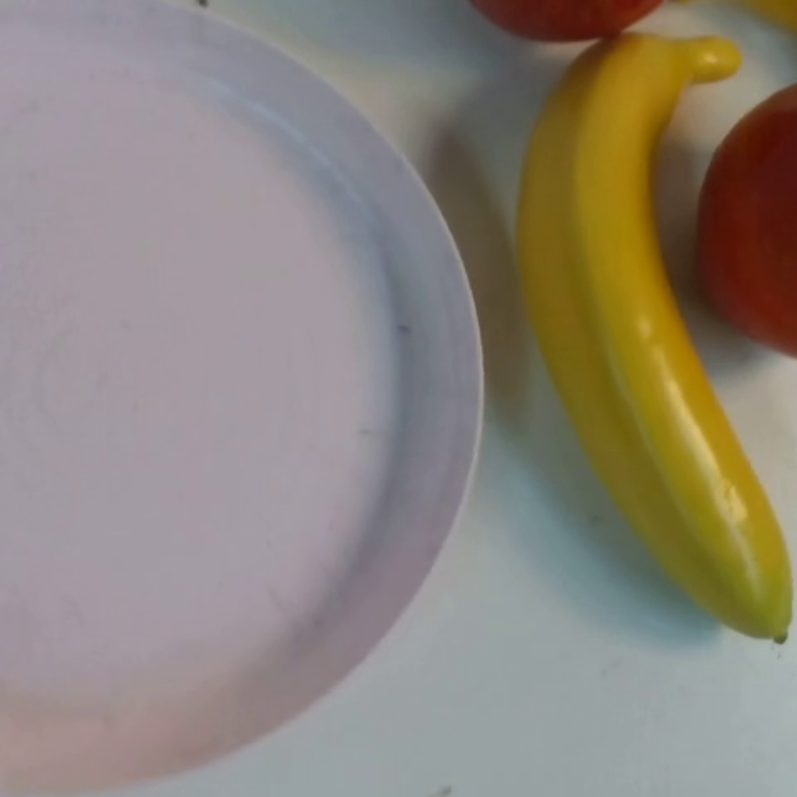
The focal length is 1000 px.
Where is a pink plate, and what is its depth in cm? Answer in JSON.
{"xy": [241, 377], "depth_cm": 26.3}
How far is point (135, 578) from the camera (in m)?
0.249
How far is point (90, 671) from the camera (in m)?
0.243
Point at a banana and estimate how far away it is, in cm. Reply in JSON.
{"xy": [658, 439], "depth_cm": 25.2}
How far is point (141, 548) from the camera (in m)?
0.250
